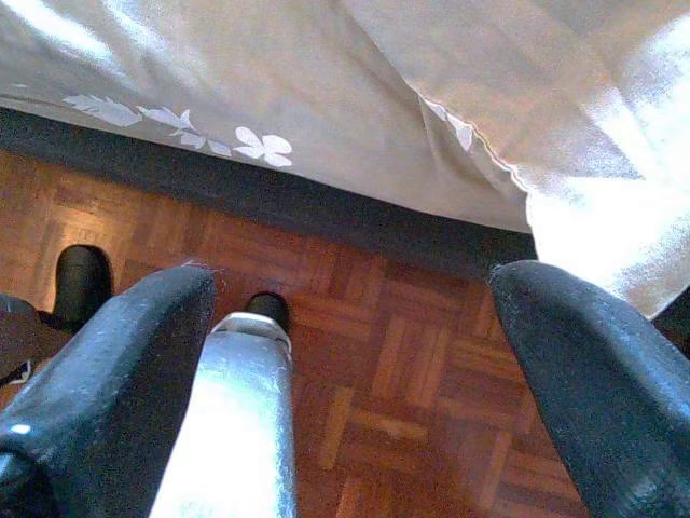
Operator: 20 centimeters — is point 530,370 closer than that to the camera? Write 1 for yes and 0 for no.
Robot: 1
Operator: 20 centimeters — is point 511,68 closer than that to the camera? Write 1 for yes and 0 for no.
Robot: 1
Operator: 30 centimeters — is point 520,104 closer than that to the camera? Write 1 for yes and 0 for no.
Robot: 1
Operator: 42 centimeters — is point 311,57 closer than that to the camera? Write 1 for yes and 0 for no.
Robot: 1
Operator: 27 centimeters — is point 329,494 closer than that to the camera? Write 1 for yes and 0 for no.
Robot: 0
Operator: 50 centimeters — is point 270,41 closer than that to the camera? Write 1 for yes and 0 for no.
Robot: 1
